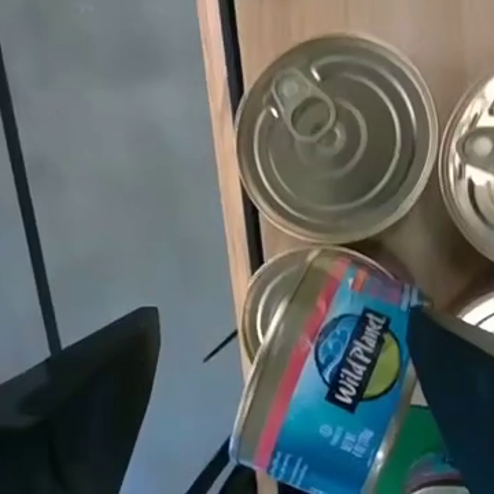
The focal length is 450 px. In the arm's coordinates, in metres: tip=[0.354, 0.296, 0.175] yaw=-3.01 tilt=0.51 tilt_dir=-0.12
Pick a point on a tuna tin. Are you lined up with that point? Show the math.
Tuna tin: at (332, 379)
Going straight down, the gripper lands at: (347, 278)
Offset right in the image ≈ 0.001 m
Offset up in the image ≈ -0.031 m
Image right, in the arm's axes = (cos(yaw), sin(yaw)) = (cos(-3.01), sin(-3.01)) = (-0.991, -0.131)
Image up, in the arm's axes = (-sin(yaw), cos(yaw)) = (0.131, -0.991)
Move = offset right * image right + offset up * image up = 0.001 * (-0.991, -0.131) + (-0.031) * (0.131, -0.991) = (-0.005, 0.031) m
Target = tip + move = (0.354, 0.296) + (-0.005, 0.031) = (0.349, 0.327) m
Length of the move = sqrt((-0.005)^2 + 0.031^2) = 0.031 m
Lined up (within 0.02 m)? 0.031 >= 0.02, so no
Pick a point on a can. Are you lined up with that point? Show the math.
Can: at (335, 114)
Going straight down, the gripper lands at: (347, 278)
Offset right in the image ≈ -0.020 m
Offset up in the image ≈ 0.057 m
Image right, in the arm's axes = (cos(yaw), sin(yaw)) = (cos(-3.01), sin(-3.01)) = (-0.991, -0.131)
Image up, in the arm's axes = (-sin(yaw), cos(yaw)) = (0.131, -0.991)
Move = offset right * image right + offset up * image up = -0.020 * (-0.991, -0.131) + 0.057 * (0.131, -0.991) = (0.027, -0.054) m
Target = tip + move = (0.354, 0.296) + (0.027, -0.054) = (0.381, 0.242) m
Length of the move = sqrt(0.027^2 + (-0.054)^2) = 0.060 m
Lined up (within 0.02 m)? 0.060 >= 0.02, so no
